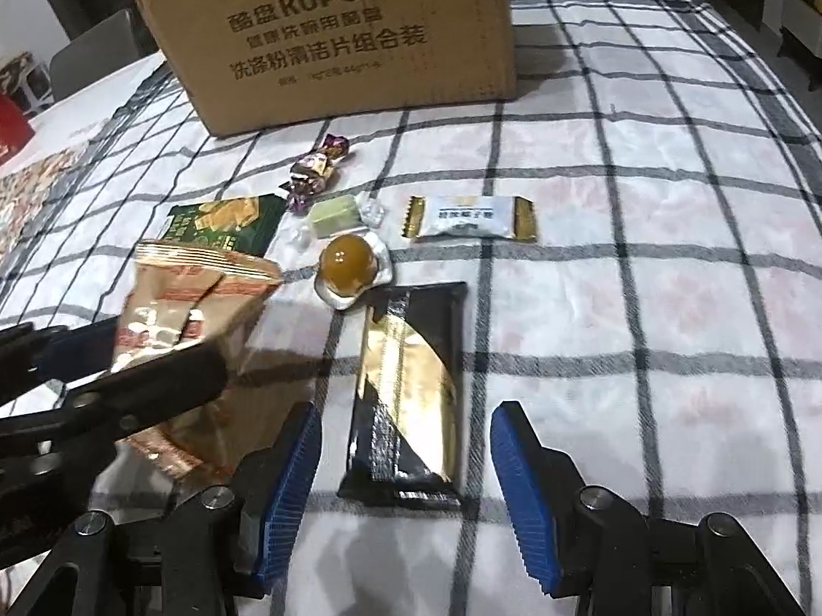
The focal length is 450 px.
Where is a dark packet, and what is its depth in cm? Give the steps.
Pixel: (405, 418)
Endpoints: (356, 392), (457, 395)
Apparent size = √((457 - 356)² + (395 - 392)²) = 101 px
Real size ≈ 3.5 cm
Distance from the camera = focal length × real size / apparent size = 450 × 3.5 / 101 = 15.6 cm
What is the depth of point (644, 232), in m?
0.178
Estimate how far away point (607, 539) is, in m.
0.065
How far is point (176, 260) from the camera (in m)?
0.143
